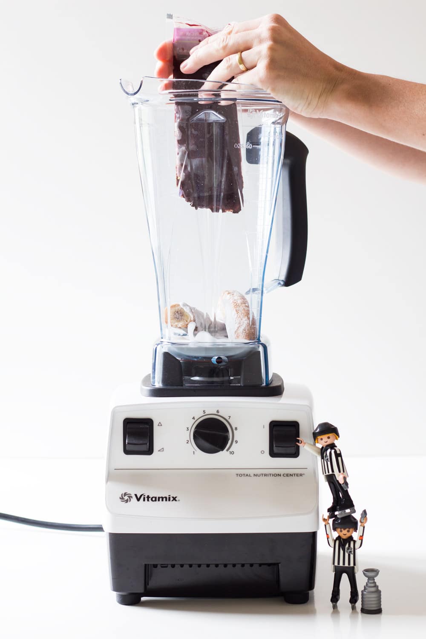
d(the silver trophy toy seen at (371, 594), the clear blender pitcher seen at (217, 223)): 365 mm
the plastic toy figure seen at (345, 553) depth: 831 mm
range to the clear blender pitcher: 958 mm
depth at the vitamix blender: 897 mm
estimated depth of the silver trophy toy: 836 mm
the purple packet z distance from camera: 916 mm
